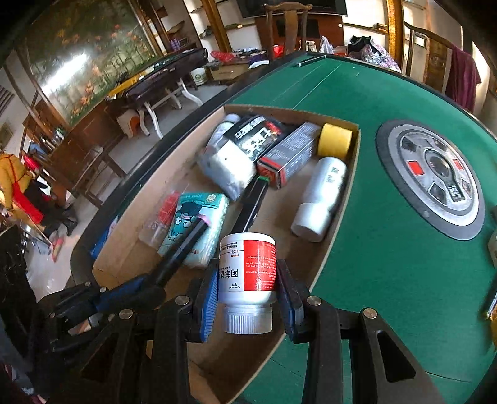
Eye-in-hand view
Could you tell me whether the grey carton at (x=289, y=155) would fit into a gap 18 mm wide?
No
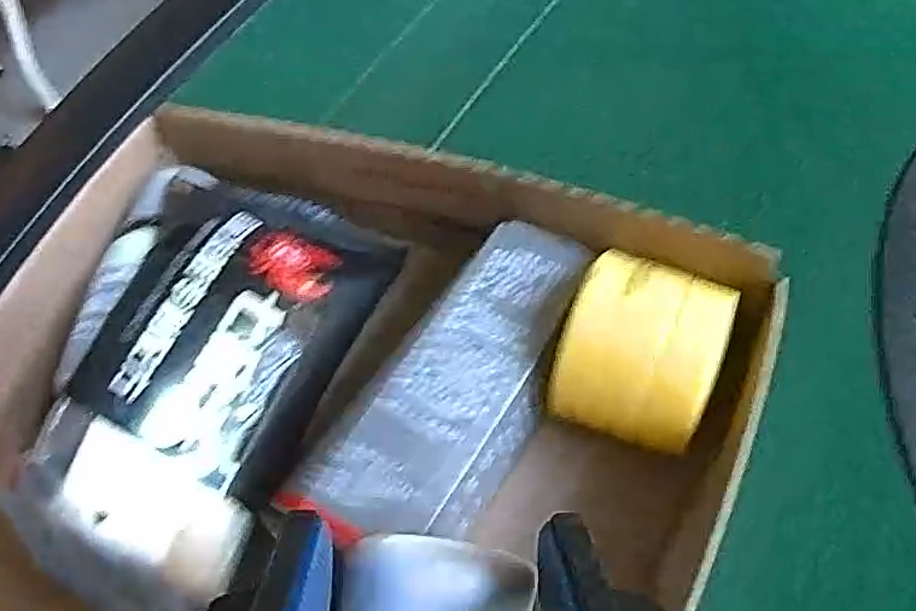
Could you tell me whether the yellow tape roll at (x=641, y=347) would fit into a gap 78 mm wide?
Yes
